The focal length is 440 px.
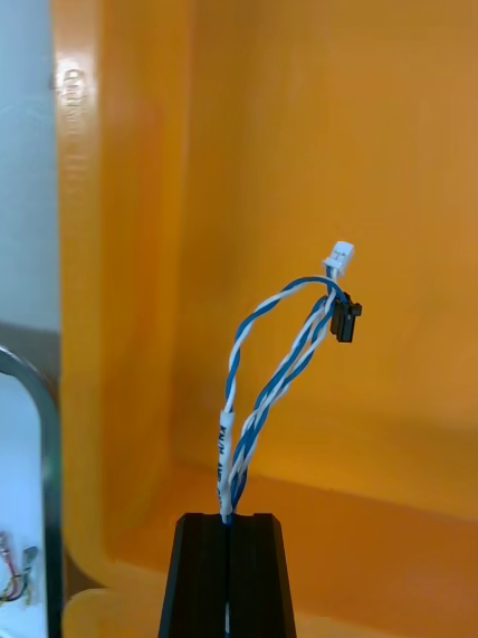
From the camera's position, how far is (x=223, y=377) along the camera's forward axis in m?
0.213

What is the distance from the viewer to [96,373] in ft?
0.487

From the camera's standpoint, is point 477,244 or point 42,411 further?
point 42,411

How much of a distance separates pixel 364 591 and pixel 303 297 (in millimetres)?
119

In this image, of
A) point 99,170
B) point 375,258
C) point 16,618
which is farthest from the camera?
point 16,618

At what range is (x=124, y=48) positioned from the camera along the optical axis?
5.43 inches

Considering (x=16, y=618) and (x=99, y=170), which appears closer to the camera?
(x=99, y=170)

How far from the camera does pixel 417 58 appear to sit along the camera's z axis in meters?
0.159

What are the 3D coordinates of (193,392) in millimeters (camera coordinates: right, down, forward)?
(-22, 36, 219)

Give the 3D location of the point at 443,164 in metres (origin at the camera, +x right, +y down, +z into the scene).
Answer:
(0.078, -0.059, 0.168)

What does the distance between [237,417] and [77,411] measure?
0.086m

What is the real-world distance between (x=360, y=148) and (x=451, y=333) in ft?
0.280

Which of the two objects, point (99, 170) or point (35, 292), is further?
point (35, 292)

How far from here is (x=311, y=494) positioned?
21.7 centimetres

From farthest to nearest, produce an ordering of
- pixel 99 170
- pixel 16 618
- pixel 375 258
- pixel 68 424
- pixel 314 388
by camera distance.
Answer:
pixel 16 618
pixel 314 388
pixel 375 258
pixel 68 424
pixel 99 170

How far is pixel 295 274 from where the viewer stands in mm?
192

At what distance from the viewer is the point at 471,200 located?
169 millimetres

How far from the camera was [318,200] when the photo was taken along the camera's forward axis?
0.593 feet

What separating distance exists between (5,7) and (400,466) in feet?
0.884

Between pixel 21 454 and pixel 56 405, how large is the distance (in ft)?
0.225

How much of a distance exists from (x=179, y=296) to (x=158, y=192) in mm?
50

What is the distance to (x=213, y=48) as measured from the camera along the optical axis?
17.2 centimetres

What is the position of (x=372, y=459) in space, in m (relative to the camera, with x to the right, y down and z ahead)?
(0.063, 0.067, 0.210)
